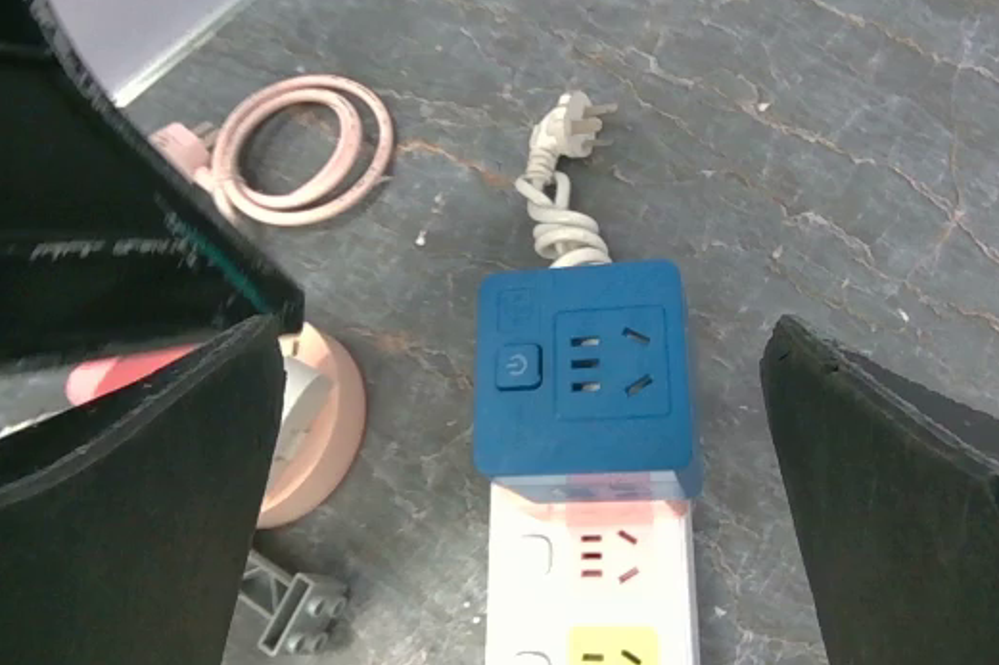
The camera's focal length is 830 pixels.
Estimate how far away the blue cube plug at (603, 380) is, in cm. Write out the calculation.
Physical size ~ 5.8 cm
Edges: (477, 383), (689, 379)
Size in pixels = sqrt((689 - 477)**2 + (383 - 379)**2) = 212 px
Distance from the camera = focal length * physical size / size in pixels = 830 * 5.8 / 212 = 22.7 cm
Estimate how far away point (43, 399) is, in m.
0.454
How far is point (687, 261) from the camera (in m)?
0.389
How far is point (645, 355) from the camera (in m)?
0.224
